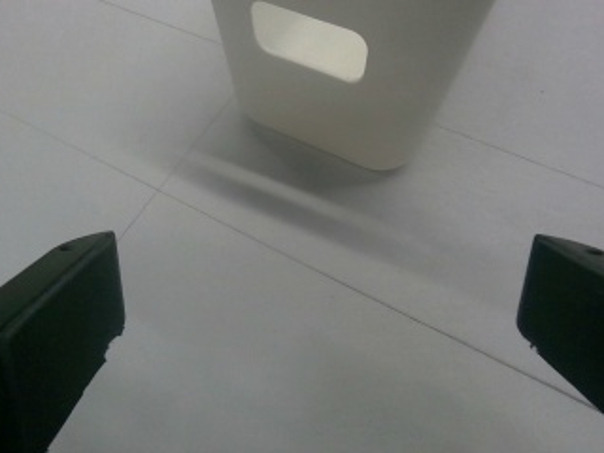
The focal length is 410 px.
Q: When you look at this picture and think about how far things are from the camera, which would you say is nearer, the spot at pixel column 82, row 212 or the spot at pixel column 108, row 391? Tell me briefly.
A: Closer: the spot at pixel column 108, row 391
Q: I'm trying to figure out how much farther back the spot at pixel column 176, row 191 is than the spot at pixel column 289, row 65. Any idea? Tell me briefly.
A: That's about 3.9 cm.
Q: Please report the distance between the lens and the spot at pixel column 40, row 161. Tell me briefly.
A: About 19.1 cm from the camera.
